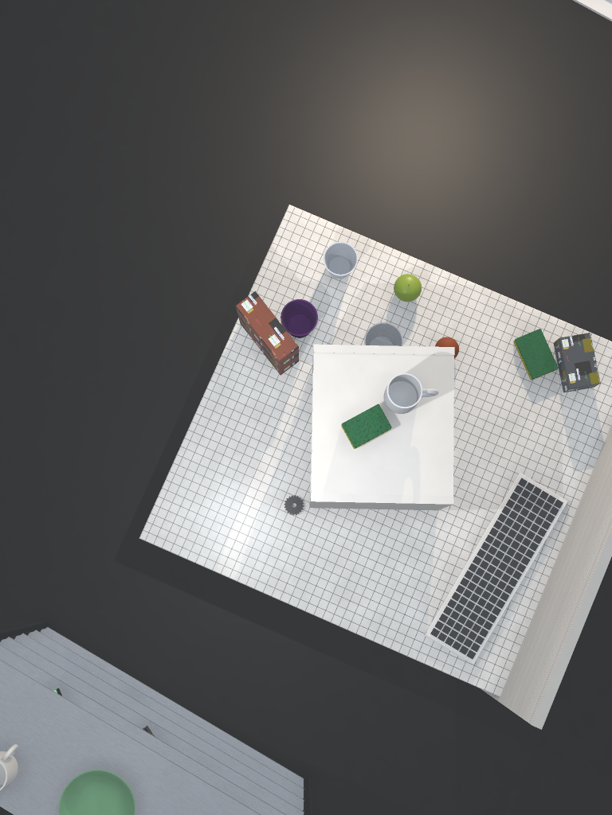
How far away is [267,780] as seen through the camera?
3.339 metres

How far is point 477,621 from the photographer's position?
2.912 m

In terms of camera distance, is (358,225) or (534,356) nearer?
(534,356)

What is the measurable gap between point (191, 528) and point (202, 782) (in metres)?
0.567

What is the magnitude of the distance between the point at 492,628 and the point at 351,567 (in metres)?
0.347

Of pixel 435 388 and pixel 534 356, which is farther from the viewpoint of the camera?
pixel 534 356

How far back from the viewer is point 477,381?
9.826ft

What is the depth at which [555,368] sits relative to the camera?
2974mm

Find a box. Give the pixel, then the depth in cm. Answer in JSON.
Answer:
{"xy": [577, 362], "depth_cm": 292.9}

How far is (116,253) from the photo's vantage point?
385.2 centimetres

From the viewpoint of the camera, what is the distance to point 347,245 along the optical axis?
9.673 feet

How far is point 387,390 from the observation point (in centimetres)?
257.4

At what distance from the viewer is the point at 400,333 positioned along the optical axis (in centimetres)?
291.1

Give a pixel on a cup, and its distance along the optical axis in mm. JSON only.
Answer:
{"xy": [299, 317], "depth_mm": 3008}

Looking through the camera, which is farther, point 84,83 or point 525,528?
point 84,83

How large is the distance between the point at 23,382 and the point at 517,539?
162.9 centimetres

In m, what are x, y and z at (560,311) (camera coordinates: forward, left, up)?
(3.835, -0.763, 0.288)

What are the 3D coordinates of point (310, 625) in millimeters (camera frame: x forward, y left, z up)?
(3721, -13, -636)

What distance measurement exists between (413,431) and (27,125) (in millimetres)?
1873
